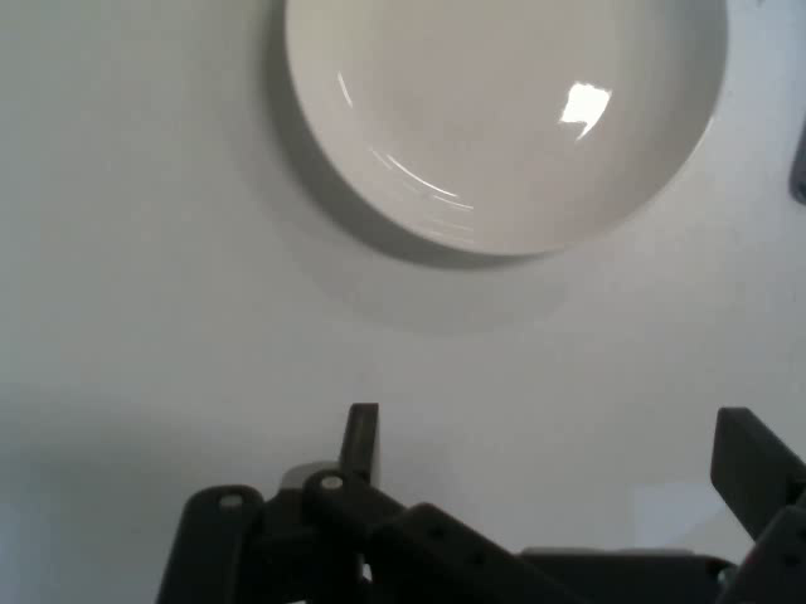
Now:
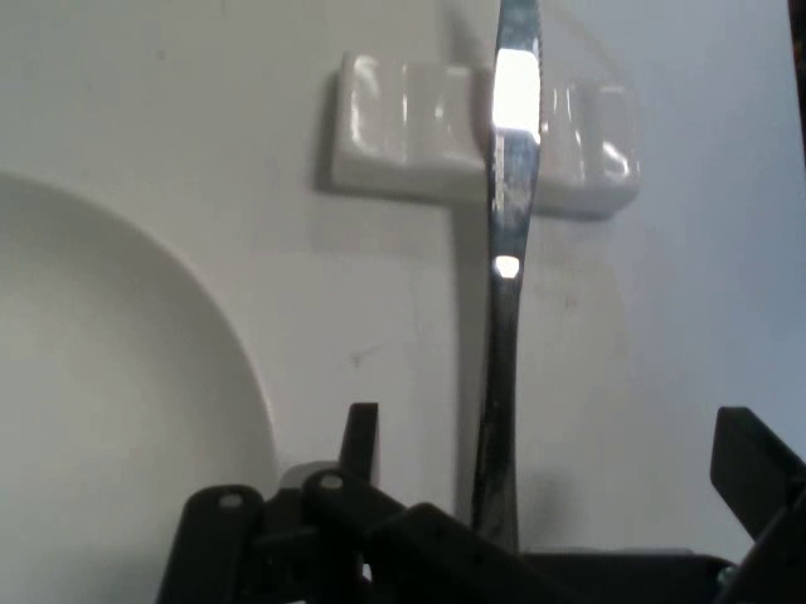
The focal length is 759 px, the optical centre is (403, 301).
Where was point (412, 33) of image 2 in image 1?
out of view
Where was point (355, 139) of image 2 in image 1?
out of view
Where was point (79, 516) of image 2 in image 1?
[581, 59]
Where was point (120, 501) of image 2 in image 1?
[606, 55]
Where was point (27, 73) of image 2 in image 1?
out of view
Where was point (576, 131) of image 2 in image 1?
out of view
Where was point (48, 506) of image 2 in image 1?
[563, 50]
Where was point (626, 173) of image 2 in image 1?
out of view
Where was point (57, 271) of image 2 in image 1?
out of view
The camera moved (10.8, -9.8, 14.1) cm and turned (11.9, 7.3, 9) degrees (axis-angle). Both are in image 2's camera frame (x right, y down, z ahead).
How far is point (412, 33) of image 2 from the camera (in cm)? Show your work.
Match in image 1: out of view, so can't triangulate
Depth by eye ≈ 27.0 cm
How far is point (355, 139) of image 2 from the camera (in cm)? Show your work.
Match in image 1: out of view, so can't triangulate
Depth by eye ≈ 23.7 cm
